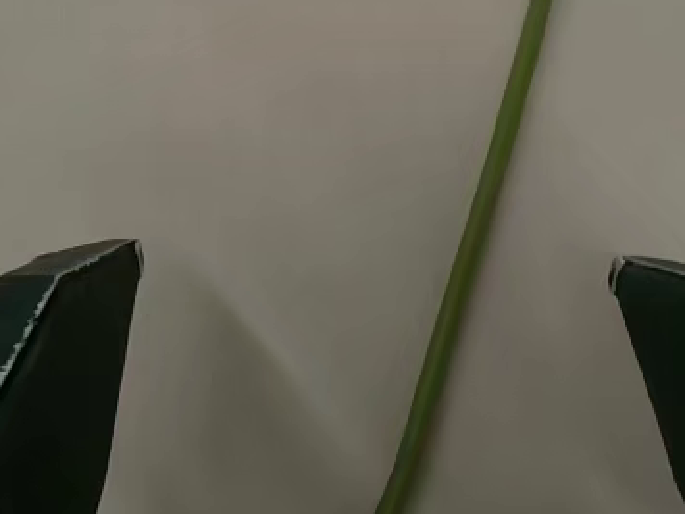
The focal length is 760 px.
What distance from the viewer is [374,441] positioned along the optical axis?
0.407 feet

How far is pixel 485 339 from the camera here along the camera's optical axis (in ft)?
0.41

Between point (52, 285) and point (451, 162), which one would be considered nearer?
point (52, 285)

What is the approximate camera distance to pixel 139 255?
0.10 meters

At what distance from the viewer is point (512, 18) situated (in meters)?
0.14

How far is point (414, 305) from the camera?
0.420ft

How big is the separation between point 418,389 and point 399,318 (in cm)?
1.2

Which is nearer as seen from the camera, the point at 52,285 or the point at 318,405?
the point at 52,285

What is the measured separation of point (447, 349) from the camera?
12.5 cm

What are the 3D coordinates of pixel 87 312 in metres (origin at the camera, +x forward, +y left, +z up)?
(0.078, 0.026, -0.006)

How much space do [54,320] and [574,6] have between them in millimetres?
117

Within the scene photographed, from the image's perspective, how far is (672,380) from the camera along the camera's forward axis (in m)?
0.09

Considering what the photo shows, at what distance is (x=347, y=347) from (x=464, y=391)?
0.067 ft

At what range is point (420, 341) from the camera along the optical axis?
12.7 cm

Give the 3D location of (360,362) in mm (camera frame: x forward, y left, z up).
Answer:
(127, -3, -17)

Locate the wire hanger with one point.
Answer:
(489,185)
